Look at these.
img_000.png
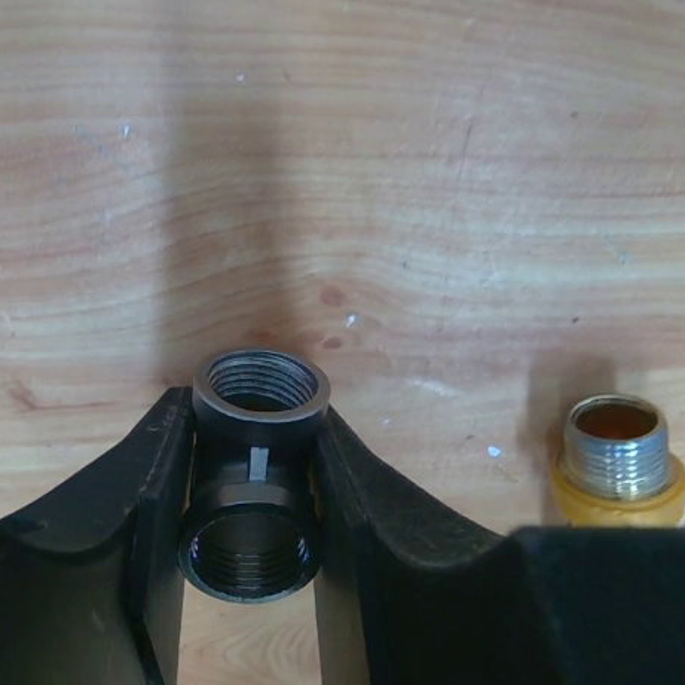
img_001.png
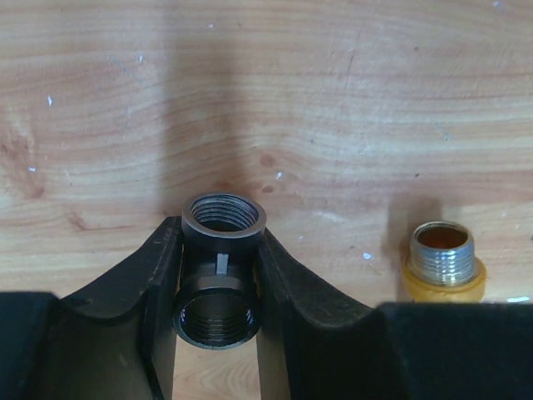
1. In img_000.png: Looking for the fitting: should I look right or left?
Right
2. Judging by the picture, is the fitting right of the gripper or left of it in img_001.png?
Right
